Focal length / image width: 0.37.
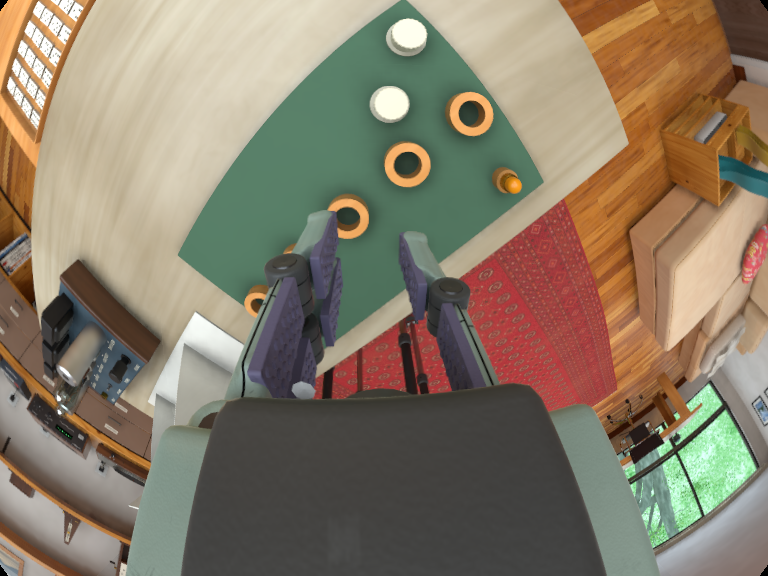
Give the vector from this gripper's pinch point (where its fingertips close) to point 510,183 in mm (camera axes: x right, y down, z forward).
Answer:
(121, -85, 97)

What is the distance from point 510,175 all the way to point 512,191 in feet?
0.05

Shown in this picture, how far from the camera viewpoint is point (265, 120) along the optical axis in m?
0.22

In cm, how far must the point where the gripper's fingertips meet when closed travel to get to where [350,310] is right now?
21.4

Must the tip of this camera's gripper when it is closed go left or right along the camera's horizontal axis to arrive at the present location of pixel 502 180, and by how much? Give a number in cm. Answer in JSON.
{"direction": "right", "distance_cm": 11.8}

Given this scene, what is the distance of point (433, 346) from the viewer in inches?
61.61

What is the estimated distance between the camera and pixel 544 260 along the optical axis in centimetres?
127.3

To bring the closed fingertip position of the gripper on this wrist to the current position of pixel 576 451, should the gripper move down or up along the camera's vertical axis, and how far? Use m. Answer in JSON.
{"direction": "down", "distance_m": 0.037}

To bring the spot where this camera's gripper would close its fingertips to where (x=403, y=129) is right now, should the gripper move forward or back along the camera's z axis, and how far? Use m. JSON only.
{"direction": "forward", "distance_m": 0.093}

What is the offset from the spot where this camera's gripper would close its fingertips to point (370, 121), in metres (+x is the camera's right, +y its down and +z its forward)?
(-0.005, -0.135, 0.088)

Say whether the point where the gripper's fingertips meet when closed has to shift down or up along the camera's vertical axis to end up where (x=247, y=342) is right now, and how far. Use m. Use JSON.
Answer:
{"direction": "down", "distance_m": 0.024}

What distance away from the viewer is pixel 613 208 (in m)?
1.11

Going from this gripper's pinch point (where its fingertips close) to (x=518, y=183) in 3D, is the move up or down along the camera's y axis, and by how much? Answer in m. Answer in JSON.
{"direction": "up", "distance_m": 0.085}

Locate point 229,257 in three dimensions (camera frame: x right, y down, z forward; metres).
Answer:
(-0.173, -0.034, 0.287)

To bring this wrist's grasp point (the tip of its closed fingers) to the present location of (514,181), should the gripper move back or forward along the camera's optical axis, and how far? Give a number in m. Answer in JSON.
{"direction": "forward", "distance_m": 0.095}

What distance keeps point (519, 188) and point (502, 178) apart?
2.0cm

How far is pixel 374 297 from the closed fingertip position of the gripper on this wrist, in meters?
0.20

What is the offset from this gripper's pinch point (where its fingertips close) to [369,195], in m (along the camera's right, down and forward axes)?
(-0.007, -0.078, 0.128)

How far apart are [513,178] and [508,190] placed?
0.01 meters

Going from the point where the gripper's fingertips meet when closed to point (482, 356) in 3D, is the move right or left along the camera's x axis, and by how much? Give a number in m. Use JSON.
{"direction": "right", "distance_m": 0.034}
